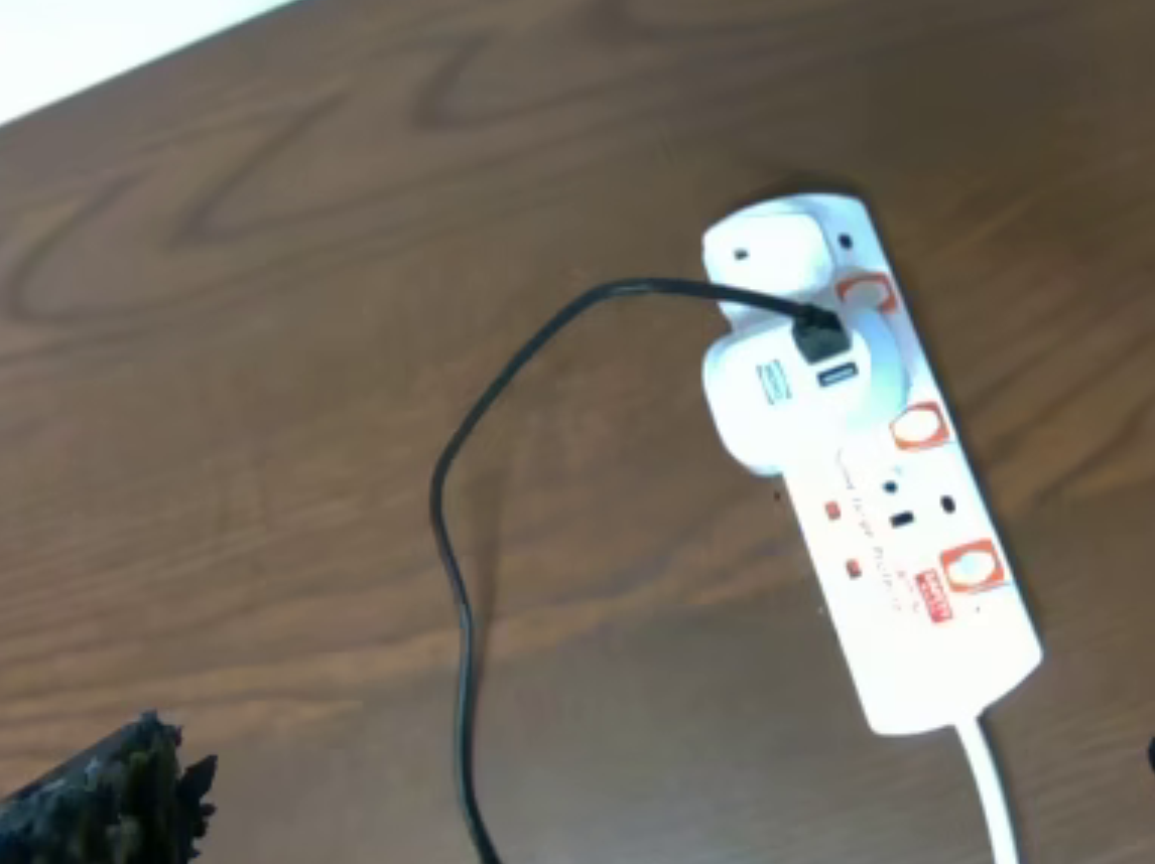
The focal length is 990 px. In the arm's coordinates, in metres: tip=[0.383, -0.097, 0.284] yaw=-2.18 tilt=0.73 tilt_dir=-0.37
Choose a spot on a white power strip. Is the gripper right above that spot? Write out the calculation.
White power strip: at (829, 421)
Where the gripper would land: (808, 721)
Gap right in the image ≈ 0.014 m
Gap up in the image ≈ 0.100 m
Image right, in the arm's axes = (cos(yaw), sin(yaw)) = (cos(-2.18), sin(-2.18)) = (-0.572, -0.820)
Image up, in the arm's axes = (-sin(yaw), cos(yaw)) = (0.820, -0.572)
Move = gap right × image right + gap up × image up = 0.014 × (-0.572, -0.820) + 0.100 × (0.820, -0.572) = (0.074, -0.069) m
Goal = tip + move = (0.383, -0.097) + (0.074, -0.069) = (0.457, -0.166) m
Distance to move = √(0.074² + (-0.069)²) = 0.101 m
Lined up (within 0.02 m)? 0.101 ≥ 0.02, so no
